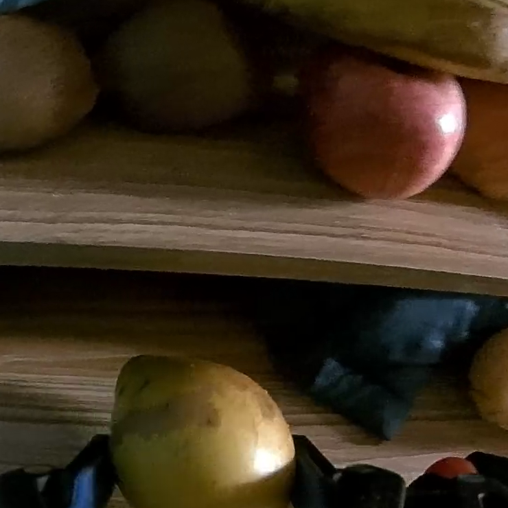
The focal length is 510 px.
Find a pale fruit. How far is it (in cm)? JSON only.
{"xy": [200, 441], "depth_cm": 11.6}
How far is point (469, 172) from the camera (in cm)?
19.0
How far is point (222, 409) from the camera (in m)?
0.120
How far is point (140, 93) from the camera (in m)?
0.162
